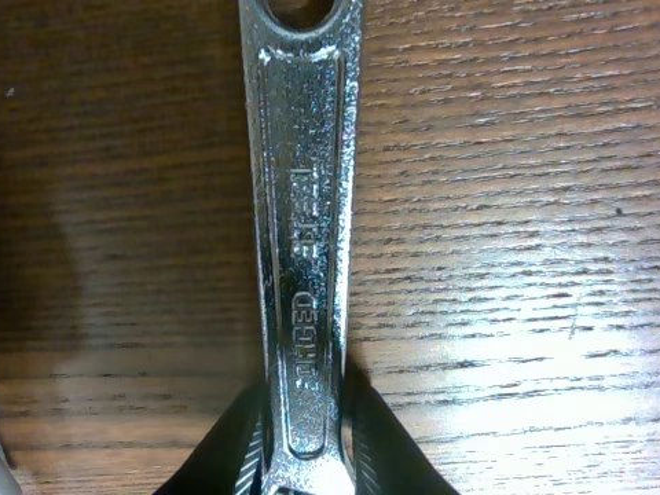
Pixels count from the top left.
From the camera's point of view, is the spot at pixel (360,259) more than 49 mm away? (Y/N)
Y

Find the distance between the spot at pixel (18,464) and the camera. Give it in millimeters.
Estimated at 102 mm.

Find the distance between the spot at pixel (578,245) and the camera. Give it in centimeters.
About 8.4 cm from the camera.

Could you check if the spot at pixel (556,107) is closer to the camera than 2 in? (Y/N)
N

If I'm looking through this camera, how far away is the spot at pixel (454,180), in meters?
That's 0.079 m.

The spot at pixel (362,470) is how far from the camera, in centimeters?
Close to 7.6 cm.

